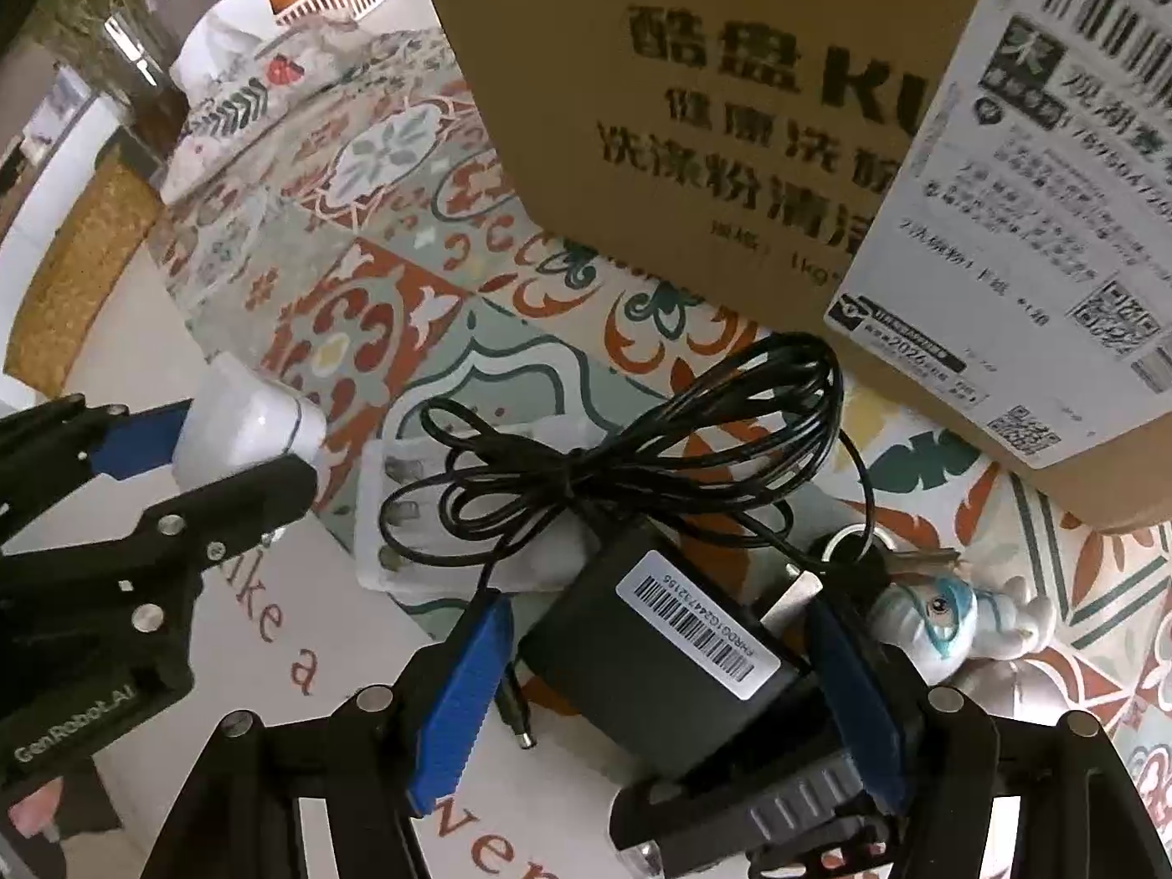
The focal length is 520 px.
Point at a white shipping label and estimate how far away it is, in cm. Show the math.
Position in the image: (655, 589)
Edges: (678, 648), (717, 604)
Span in the image = sqrt((717 - 678)**2 + (648 - 604)**2) = 59 px
True span ~ 1.2 cm
Depth = focal length * true span / span in the image = 520 * 1.2 / 59 = 10.6 cm
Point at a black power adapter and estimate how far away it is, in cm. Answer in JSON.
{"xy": [646, 646], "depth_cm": 9.9}
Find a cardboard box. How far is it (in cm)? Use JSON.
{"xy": [701, 79], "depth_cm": 7.8}
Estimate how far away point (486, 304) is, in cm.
17.4
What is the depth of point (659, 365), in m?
0.16
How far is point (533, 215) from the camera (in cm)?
16.8
